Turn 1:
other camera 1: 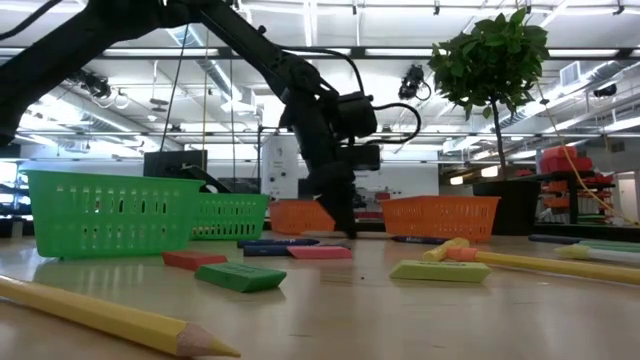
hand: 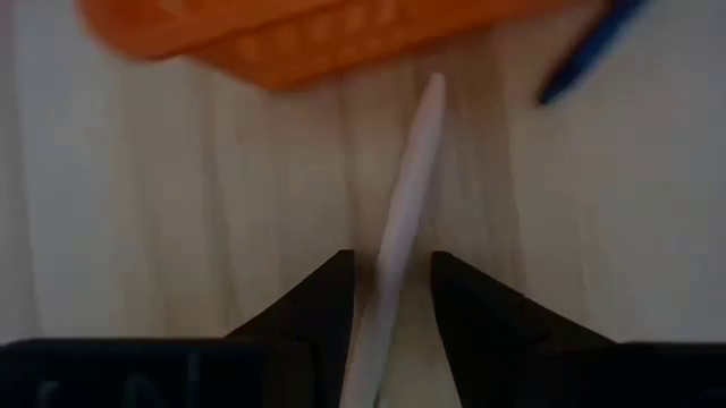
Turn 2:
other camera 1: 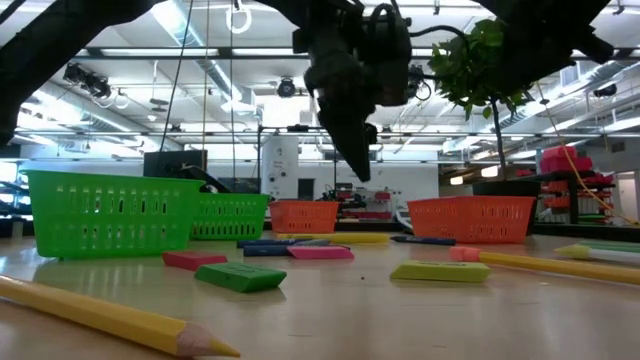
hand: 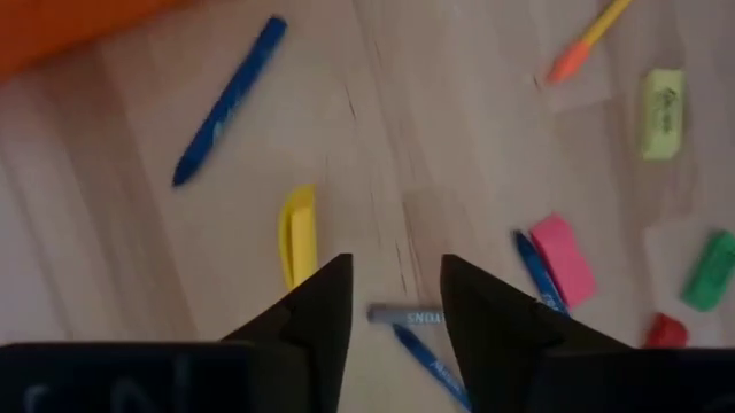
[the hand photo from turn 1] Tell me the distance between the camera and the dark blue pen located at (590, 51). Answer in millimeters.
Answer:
101
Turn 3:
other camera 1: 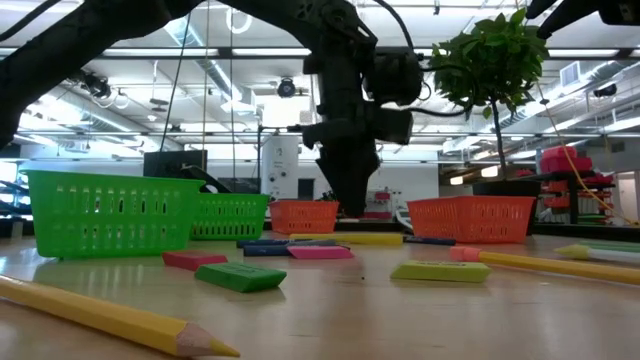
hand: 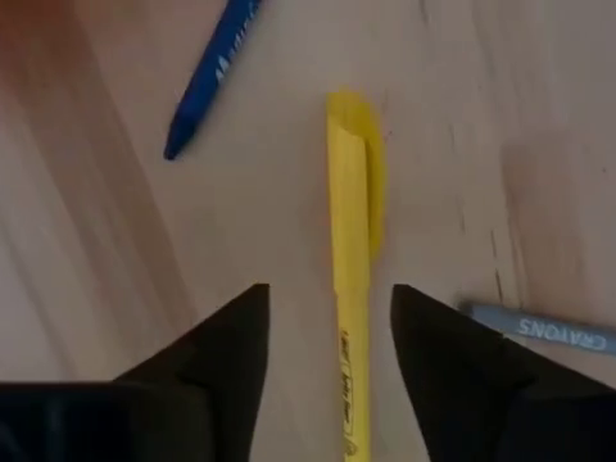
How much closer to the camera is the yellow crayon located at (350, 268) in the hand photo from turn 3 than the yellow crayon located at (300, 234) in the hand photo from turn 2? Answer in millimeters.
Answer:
41
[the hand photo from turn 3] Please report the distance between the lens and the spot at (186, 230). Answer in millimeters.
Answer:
132
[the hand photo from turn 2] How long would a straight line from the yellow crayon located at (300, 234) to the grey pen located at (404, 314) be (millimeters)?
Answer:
66
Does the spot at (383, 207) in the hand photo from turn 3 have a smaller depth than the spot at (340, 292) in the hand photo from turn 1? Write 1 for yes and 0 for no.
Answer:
0
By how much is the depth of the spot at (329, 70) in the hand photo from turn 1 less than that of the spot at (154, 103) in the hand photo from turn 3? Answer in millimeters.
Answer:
26
